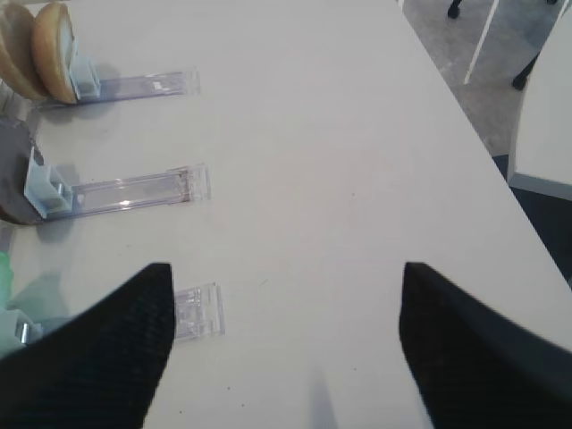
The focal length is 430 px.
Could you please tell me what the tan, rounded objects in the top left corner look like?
They look like the halves of a toy burger bun.

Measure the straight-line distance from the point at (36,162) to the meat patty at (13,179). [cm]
2.2

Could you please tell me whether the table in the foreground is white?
Yes, it is.

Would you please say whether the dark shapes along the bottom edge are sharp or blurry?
They are blurry.

